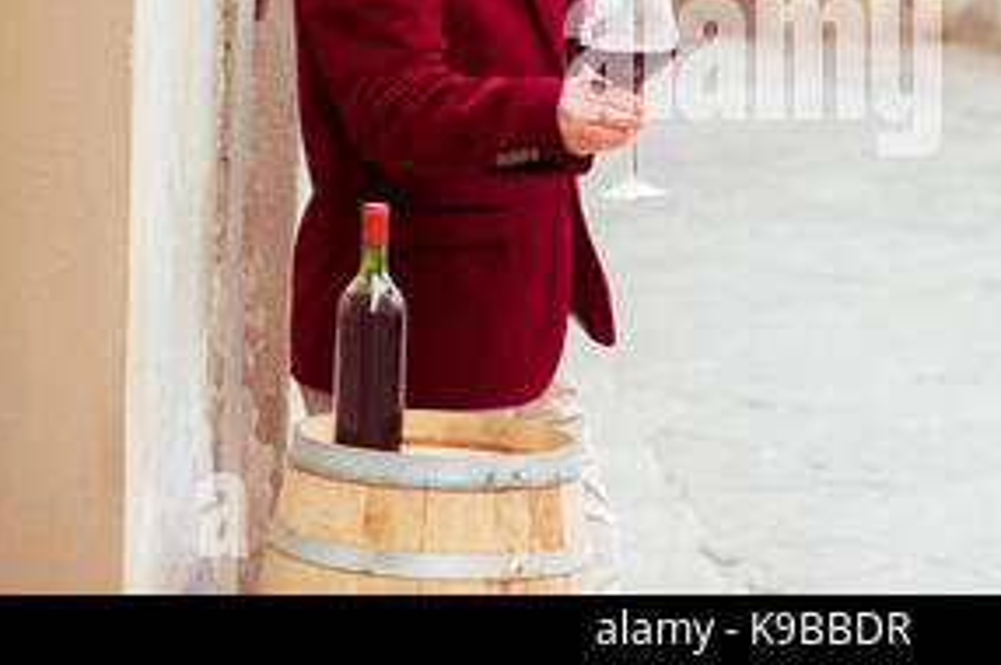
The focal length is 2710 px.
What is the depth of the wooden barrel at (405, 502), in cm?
285.9
